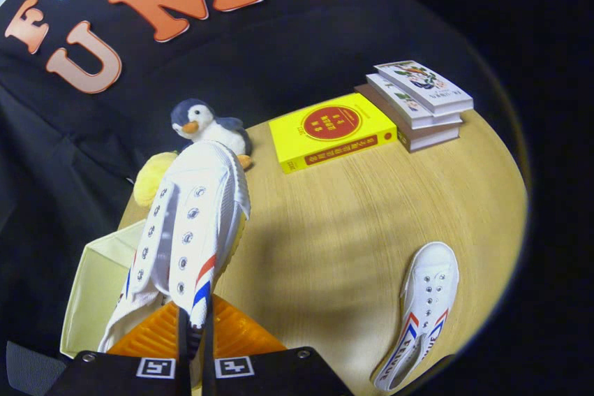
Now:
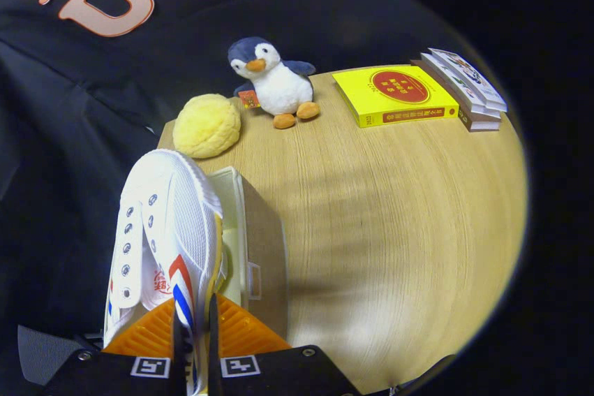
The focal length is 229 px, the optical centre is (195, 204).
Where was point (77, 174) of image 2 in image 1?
[66, 217]
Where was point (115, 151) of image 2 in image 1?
[99, 200]
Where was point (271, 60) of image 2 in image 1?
[203, 121]
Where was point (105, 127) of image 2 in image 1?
[91, 176]
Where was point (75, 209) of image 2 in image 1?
[63, 248]
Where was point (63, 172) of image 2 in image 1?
[54, 214]
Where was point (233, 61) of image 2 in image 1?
[173, 124]
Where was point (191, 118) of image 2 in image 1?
[145, 176]
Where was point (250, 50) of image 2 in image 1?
[184, 114]
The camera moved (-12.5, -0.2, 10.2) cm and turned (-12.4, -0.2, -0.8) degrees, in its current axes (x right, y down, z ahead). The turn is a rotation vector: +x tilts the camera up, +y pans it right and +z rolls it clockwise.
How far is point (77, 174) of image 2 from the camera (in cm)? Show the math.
Same point in image 1: (66, 217)
Lens distortion: too large to triangulate
Estimated depth ≈ 100.4 cm
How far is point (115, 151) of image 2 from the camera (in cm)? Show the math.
Same point in image 1: (99, 200)
Lens distortion: too large to triangulate
Estimated depth ≈ 104.6 cm
